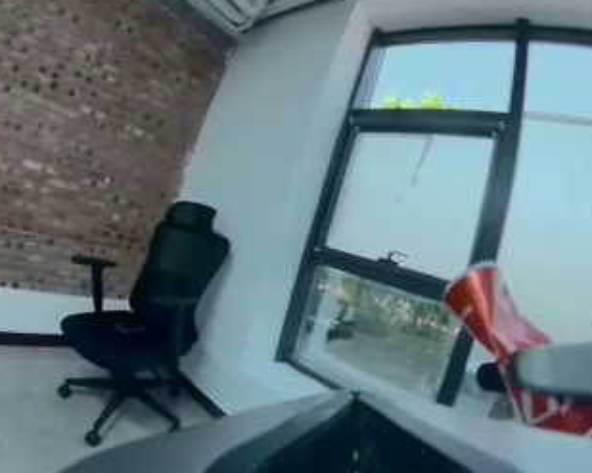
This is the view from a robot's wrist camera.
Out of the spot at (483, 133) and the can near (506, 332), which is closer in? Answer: can near (506, 332)
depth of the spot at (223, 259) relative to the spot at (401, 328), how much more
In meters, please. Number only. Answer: 0.31
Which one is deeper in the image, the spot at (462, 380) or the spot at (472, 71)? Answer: spot at (472, 71)
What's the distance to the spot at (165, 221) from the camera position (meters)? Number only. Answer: 1.60
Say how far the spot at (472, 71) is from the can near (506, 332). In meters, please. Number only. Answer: 1.65
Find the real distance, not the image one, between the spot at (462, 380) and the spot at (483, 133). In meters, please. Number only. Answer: 1.10
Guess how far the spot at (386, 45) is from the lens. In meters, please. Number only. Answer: 1.61
